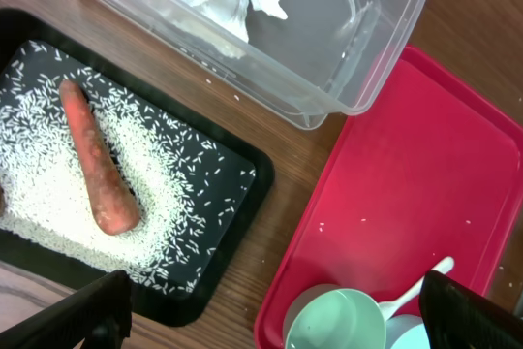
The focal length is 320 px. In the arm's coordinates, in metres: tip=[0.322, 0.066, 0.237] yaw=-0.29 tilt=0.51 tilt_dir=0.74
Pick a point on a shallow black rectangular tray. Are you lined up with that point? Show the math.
Shallow black rectangular tray: at (8, 27)
Where the gripper would land: (212, 201)
Offset right in the image: about -0.172 m
Offset up in the image: about 0.151 m
Image right, in the arm's axes = (cos(yaw), sin(yaw)) = (cos(-0.29), sin(-0.29)) = (0.958, -0.286)
Image up, in the arm's axes = (-sin(yaw), cos(yaw)) = (0.286, 0.958)
Move = offset right * image right + offset up * image up = -0.172 * (0.958, -0.286) + 0.151 * (0.286, 0.958) = (-0.122, 0.194) m
Target = tip + move = (0.322, 0.066) + (-0.122, 0.194) = (0.200, 0.260) m
Distance to move = sqrt((-0.122)^2 + 0.194^2) = 0.229 m
Lined up (within 0.02 m)? 0.229 >= 0.02, so no
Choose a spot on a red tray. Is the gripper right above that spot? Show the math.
Red tray: at (418, 195)
Where the gripper would land: (212, 201)
Offset right in the image: about 0.264 m
Offset up in the image: about 0.004 m
Image right, in the arm's axes = (cos(yaw), sin(yaw)) = (cos(-0.29), sin(-0.29)) = (0.958, -0.286)
Image up, in the arm's axes = (-sin(yaw), cos(yaw)) = (0.286, 0.958)
Move = offset right * image right + offset up * image up = 0.264 * (0.958, -0.286) + 0.004 * (0.286, 0.958) = (0.254, -0.072) m
Target = tip + move = (0.322, 0.066) + (0.254, -0.072) = (0.576, -0.006) m
Distance to move = sqrt(0.254^2 + (-0.072)^2) = 0.264 m
Lined up (within 0.02 m)? 0.264 >= 0.02, so no
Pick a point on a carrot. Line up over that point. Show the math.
Carrot: at (113, 203)
Where the gripper would land: (212, 201)
Offset right in the image: about -0.088 m
Offset up in the image: about 0.004 m
Image right, in the arm's axes = (cos(yaw), sin(yaw)) = (cos(-0.29), sin(-0.29)) = (0.958, -0.286)
Image up, in the arm's axes = (-sin(yaw), cos(yaw)) = (0.286, 0.958)
Move = offset right * image right + offset up * image up = -0.088 * (0.958, -0.286) + 0.004 * (0.286, 0.958) = (-0.083, 0.029) m
Target = tip + move = (0.322, 0.066) + (-0.083, 0.029) = (0.239, 0.095) m
Distance to move = sqrt((-0.083)^2 + 0.029^2) = 0.088 m
Already lined up (within 0.02 m)? 0.088 >= 0.02, so no
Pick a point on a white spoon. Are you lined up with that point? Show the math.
White spoon: at (390, 306)
Where the gripper would land: (212, 201)
Offset right in the image: about 0.222 m
Offset up in the image: about -0.137 m
Image right, in the arm's axes = (cos(yaw), sin(yaw)) = (cos(-0.29), sin(-0.29)) = (0.958, -0.286)
Image up, in the arm's axes = (-sin(yaw), cos(yaw)) = (0.286, 0.958)
Move = offset right * image right + offset up * image up = 0.222 * (0.958, -0.286) + (-0.137) * (0.286, 0.958) = (0.173, -0.195) m
Target = tip + move = (0.322, 0.066) + (0.173, -0.195) = (0.495, -0.129) m
Distance to move = sqrt(0.173^2 + (-0.195)^2) = 0.261 m
Lined up (within 0.02 m)? 0.261 >= 0.02, so no
